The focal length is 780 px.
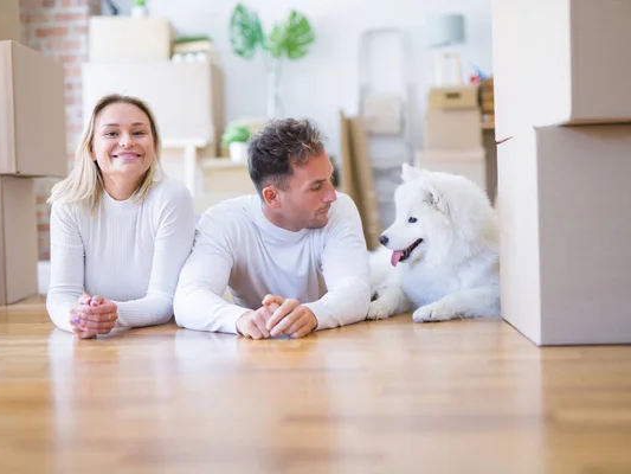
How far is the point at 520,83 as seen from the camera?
6.52 ft

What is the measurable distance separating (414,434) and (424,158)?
4292 mm

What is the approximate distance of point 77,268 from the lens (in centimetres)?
224

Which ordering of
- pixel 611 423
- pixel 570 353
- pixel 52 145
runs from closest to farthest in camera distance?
pixel 611 423 → pixel 570 353 → pixel 52 145

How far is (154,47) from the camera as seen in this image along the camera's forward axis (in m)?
5.20

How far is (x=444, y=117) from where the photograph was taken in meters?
5.33

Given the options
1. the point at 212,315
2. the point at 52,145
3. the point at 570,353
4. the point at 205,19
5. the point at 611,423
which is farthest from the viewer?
the point at 205,19

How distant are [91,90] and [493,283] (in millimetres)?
3691

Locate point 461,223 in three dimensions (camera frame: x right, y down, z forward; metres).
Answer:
(0.42, -0.04, 2.23)

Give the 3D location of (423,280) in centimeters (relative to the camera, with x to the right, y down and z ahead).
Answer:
(32, 13, 234)

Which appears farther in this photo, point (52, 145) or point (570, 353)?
point (52, 145)

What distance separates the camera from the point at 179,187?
2.27 m

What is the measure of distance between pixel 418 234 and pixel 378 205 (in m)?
3.49

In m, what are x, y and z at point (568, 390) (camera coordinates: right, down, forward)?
(0.45, 0.27, 1.37)

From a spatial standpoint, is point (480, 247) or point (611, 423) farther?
point (480, 247)

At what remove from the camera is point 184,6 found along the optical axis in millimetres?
5772

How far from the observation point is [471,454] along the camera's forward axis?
105 cm

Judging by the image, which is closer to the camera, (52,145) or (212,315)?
(212,315)

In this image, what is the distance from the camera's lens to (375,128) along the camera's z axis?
18.7 feet

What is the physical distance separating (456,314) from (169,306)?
82 cm

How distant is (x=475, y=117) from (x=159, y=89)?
2132mm

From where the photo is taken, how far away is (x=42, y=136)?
3076 mm

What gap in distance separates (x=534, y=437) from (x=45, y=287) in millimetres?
3128
